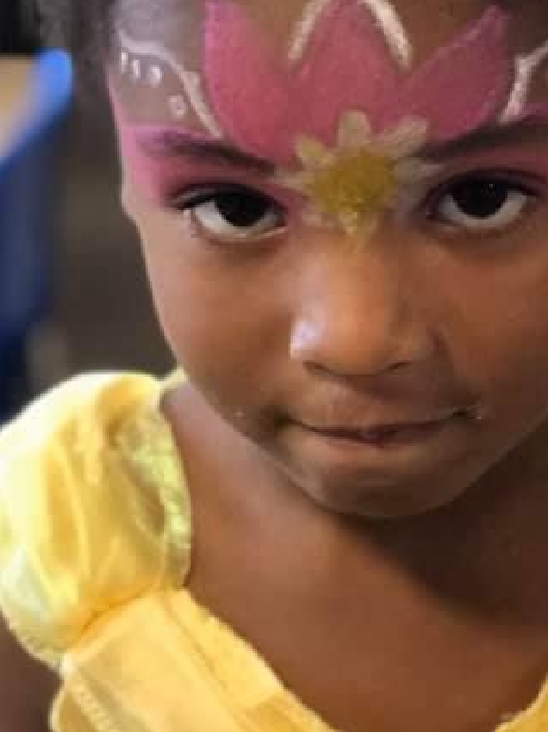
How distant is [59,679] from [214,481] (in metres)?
0.08

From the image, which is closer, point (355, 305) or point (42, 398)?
point (355, 305)

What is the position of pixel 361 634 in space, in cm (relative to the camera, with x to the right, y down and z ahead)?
(3, 8, 63)

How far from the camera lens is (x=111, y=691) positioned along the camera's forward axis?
2.08 feet

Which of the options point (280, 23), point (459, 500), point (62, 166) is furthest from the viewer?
point (62, 166)

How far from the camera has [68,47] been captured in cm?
59

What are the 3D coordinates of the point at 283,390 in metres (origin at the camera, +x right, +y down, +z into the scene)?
(0.00, 0.01, 0.53)

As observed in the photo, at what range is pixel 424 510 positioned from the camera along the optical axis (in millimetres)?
589

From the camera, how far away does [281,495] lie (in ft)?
2.06

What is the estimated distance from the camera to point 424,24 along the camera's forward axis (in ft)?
1.65

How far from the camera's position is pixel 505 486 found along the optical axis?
0.62 m

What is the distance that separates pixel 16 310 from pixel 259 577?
1047 mm

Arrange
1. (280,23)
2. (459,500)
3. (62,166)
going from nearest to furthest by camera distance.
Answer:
1. (280,23)
2. (459,500)
3. (62,166)

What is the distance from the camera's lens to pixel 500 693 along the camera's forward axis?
2.07 ft

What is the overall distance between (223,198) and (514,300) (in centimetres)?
8

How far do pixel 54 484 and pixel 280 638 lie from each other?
0.08m

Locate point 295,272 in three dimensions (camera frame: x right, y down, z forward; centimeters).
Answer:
(1, -2, 52)

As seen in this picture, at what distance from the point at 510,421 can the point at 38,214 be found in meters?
1.15

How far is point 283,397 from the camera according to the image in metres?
0.53

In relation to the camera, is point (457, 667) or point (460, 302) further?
point (457, 667)

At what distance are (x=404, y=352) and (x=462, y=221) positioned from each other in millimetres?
40

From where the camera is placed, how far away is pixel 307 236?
52 cm

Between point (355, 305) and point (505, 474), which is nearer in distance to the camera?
point (355, 305)
